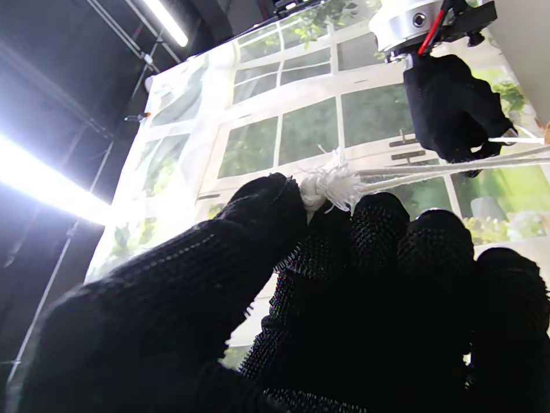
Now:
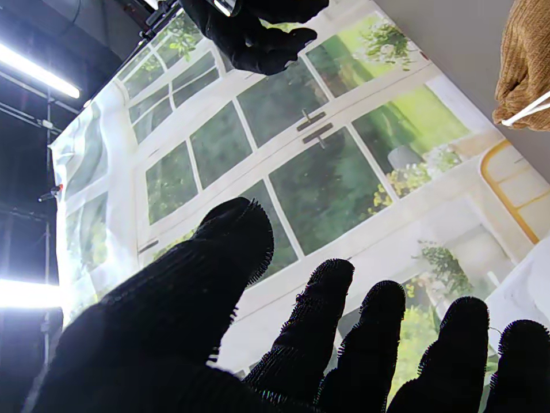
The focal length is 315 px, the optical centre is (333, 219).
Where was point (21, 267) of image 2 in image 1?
[74, 171]
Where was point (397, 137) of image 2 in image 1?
[486, 187]
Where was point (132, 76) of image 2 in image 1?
[250, 44]
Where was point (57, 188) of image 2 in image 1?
[145, 114]
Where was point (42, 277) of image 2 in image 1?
[88, 187]
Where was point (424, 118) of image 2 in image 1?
[520, 180]
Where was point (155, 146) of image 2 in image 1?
[248, 110]
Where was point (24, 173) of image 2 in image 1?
[111, 92]
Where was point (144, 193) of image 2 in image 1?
[222, 148]
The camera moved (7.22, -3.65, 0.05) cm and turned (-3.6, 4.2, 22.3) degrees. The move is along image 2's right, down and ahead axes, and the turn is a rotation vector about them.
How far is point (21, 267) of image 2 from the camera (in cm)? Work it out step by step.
In image 1: (74, 171)
Lens distortion: small
With the camera's turn undone = (74, 171) rotated by (3.6, -4.2, -22.3) degrees = (30, 261)
Shift in x = 30 - 21 = 9 px, too small to triangulate
Estimated depth ≈ 203.2 cm
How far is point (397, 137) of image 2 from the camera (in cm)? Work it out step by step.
In image 1: (486, 187)
Lens distortion: small
With the camera's turn undone = (486, 187) rotated by (3.6, -4.2, -22.3) degrees = (434, 118)
Shift in x = 434 - 397 = 37 px
Pixels from centre = 434 - 333 = 101 px
Depth = (focal length × move right - pixels from centre × move ahead) / shift = (315 × 7.22 - 101 × 0.05) / 37 = (2274.3 - 5.05) / 37 = 2269.25 / 37 = 61.3 cm
